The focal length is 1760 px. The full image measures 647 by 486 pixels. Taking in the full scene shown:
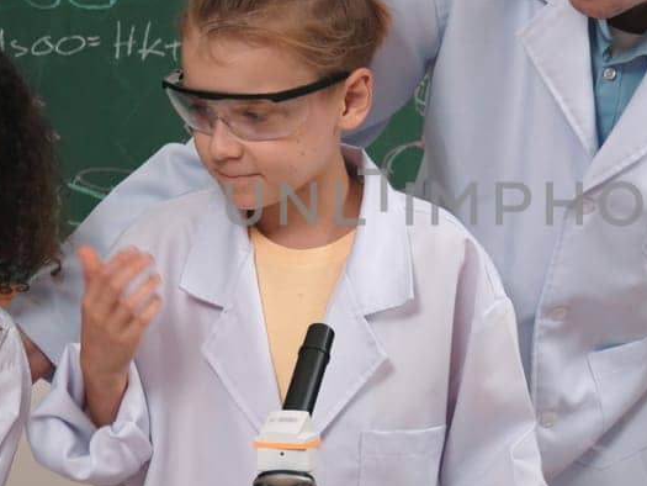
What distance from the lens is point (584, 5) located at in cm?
219

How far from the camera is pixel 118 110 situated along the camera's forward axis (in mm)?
3555

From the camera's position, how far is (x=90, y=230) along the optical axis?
2.52 m

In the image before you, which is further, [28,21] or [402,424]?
[28,21]

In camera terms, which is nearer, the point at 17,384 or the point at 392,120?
the point at 17,384

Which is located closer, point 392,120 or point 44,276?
point 44,276

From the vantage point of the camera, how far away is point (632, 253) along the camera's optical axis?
7.89 ft

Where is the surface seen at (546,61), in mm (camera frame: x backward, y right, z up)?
(-2395, 306, 250)

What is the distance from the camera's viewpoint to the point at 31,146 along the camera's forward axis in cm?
236

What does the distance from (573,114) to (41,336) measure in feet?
2.54

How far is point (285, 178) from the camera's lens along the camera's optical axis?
219cm

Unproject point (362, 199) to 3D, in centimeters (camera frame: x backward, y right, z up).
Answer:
(-227, 5, 6)

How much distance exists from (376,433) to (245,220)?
332mm

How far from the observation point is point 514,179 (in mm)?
2453

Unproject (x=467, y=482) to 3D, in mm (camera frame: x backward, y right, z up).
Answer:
(-2183, 179, -298)

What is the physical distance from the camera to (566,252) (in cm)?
241

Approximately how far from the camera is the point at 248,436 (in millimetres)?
2184

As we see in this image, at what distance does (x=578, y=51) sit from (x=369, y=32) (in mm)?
314

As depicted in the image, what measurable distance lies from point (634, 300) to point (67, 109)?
1.51 meters

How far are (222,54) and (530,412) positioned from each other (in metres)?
0.59

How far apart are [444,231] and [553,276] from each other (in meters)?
0.25
